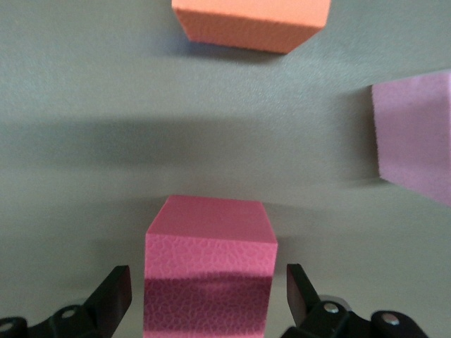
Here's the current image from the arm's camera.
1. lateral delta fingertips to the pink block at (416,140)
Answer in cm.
10.0 cm right.
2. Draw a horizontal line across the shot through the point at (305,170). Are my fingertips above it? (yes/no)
No.
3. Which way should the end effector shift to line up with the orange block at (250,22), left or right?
Right.
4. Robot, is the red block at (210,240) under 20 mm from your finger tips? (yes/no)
No.
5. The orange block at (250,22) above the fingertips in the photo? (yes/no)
Yes.
